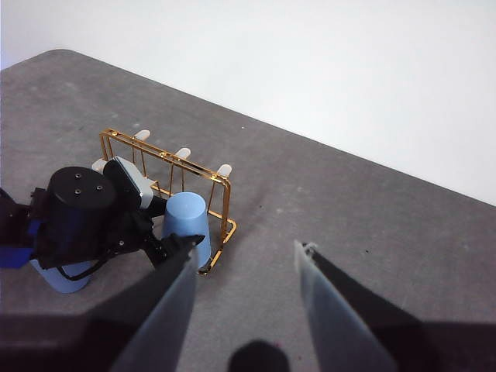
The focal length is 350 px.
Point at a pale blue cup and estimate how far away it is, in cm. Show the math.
Pixel: (184, 217)
Opposite edges: (162, 232), (208, 228)
Apparent size = sqrt((208 - 162)**2 + (232 - 228)**2) = 46 px
Physical size ~ 6.7 cm
Depth = focal length * physical size / apparent size = 350 * 6.7 / 46 = 51.0 cm
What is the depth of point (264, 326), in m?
0.541
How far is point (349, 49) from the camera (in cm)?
73.8
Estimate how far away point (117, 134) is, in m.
0.548
